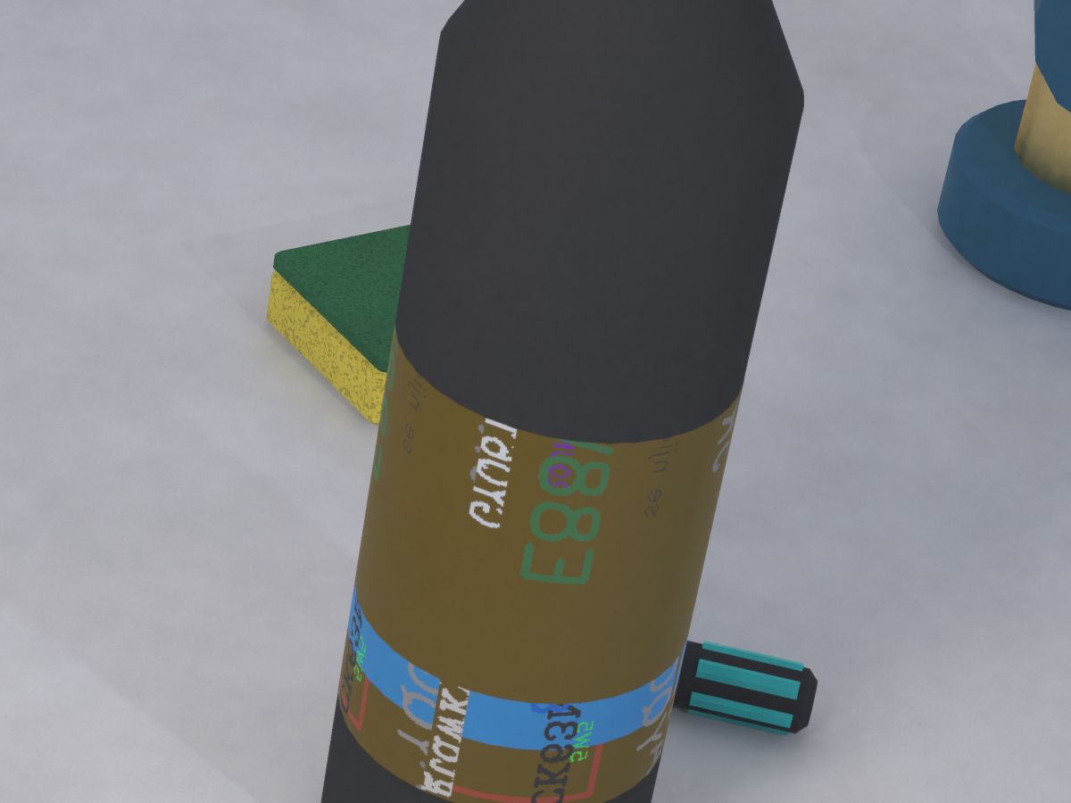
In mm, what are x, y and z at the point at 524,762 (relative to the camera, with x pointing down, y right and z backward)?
(91, -3, -895)

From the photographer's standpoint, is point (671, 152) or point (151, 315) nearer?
point (671, 152)

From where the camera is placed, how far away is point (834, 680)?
1.042 m

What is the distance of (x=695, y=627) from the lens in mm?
1054

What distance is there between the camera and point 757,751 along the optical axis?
1.008 metres

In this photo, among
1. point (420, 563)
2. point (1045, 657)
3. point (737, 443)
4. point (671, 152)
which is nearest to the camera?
point (671, 152)

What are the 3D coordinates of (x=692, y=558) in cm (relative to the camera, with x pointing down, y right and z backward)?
(3.9, 3.9, -88.7)

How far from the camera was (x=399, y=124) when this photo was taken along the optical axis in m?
1.288

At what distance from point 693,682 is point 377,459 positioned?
6.21 inches

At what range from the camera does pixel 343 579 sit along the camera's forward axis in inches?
41.21

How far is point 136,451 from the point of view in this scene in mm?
1086

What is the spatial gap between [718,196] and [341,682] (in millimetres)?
192

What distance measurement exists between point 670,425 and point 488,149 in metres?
0.084

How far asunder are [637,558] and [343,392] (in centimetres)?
27.5

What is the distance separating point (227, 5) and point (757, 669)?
44.6 centimetres

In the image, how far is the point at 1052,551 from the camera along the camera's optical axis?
1.117m

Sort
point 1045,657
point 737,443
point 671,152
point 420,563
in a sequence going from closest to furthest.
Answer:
point 671,152, point 420,563, point 1045,657, point 737,443

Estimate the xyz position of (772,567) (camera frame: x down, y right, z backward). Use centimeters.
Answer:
(5.1, 7.3, -108.6)

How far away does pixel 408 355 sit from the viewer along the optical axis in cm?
86.1

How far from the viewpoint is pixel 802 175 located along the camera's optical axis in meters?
1.303

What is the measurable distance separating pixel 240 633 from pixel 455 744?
14.0cm

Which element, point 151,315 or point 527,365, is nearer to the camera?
point 527,365

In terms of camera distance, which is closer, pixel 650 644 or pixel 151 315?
pixel 650 644
